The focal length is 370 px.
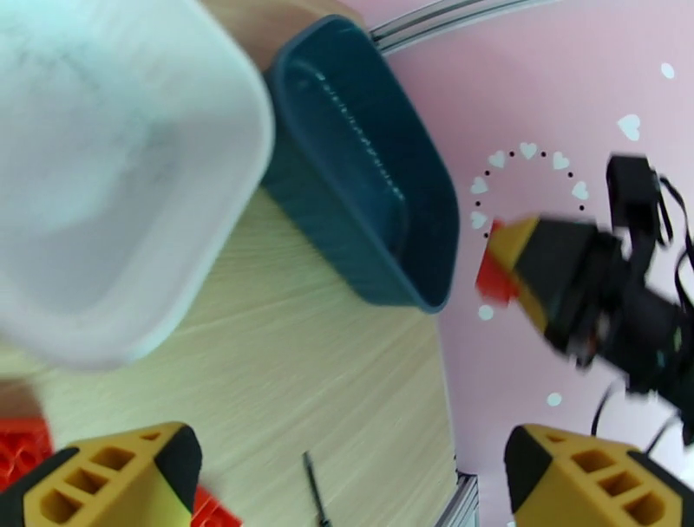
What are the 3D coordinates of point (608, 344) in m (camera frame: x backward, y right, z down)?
(-0.147, 0.132, 0.037)

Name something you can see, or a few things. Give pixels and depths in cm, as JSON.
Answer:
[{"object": "bare wooden table", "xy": [304, 364], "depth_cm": 25.7}]

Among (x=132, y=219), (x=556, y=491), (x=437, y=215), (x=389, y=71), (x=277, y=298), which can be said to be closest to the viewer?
(x=556, y=491)

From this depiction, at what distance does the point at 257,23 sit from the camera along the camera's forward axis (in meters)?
0.25

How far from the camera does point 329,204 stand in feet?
0.72

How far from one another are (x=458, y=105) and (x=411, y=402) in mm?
386

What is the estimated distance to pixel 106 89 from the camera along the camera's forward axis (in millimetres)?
147

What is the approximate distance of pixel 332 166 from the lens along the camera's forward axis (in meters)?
0.31

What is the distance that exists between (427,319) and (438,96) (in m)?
0.31

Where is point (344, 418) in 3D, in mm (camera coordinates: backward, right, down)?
(-285, -4, 121)

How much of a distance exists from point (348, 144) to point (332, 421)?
0.24m

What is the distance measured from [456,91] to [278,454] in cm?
47.5

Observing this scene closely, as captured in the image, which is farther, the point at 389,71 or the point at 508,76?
the point at 508,76

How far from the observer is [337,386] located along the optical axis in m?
0.28

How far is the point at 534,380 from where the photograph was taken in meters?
0.46

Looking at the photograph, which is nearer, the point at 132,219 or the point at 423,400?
the point at 132,219

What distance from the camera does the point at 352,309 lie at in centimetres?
31.0

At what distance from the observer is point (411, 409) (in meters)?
0.37
